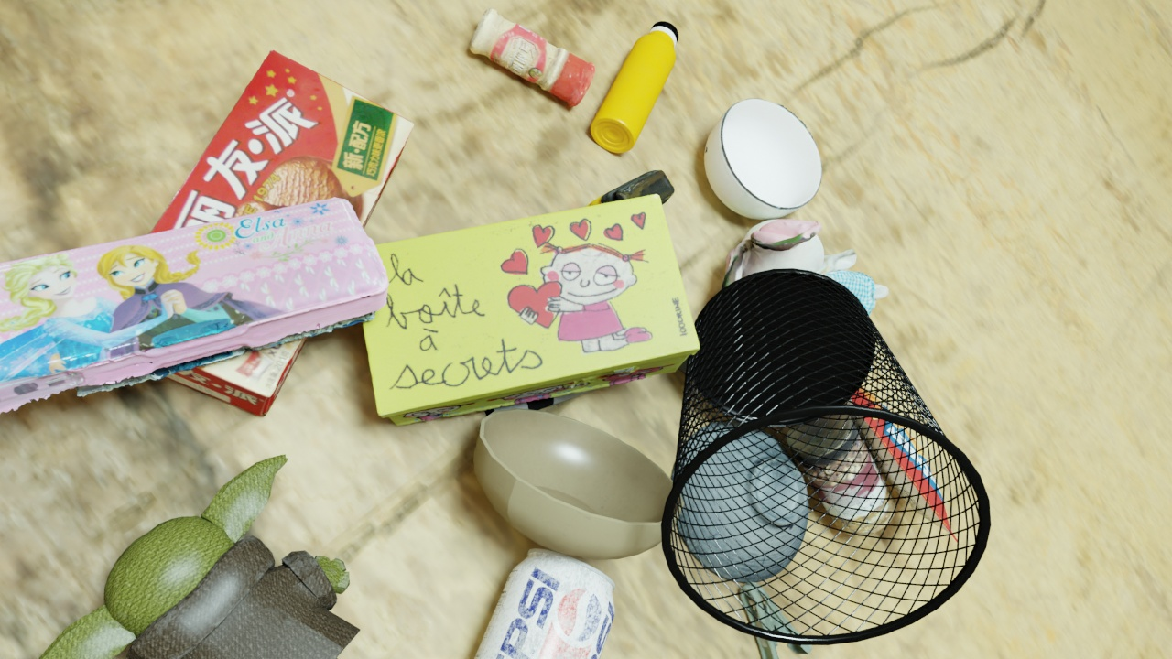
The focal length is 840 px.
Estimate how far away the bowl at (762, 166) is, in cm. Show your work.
Opposite edges: (762, 99), (762, 220)
Physical size ~ 11.4 cm
Apparent size = 220 - 99 = 121 px
Distance from the camera = focal length * physical size / apparent size = 840 * 11.4 / 121 = 79.1 cm
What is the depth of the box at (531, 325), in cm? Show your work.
Opposite edges: (365, 344), (684, 285)
Physical size ~ 23.0 cm
Apparent size = sqrt((684 - 365)**2 + (344 - 285)**2) = 324 px
Distance from the camera = focal length * physical size / apparent size = 840 * 23.0 / 324 = 59.6 cm
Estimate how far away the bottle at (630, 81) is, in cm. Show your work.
Opposite edges: (668, 22), (605, 149)
Physical size ~ 13.1 cm
Apparent size = sqrt((668 - 605)**2 + (149 - 22)**2) = 142 px
Distance from the camera = focal length * physical size / apparent size = 840 * 13.1 / 142 = 77.5 cm
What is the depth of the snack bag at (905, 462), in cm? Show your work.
Opposite edges: (850, 398), (956, 537)
Physical size ~ 15.4 cm
Apparent size = sqrt((956 - 850)**2 + (537 - 398)**2) = 175 px
Distance from the camera = focal length * physical size / apparent size = 840 * 15.4 / 175 = 73.9 cm
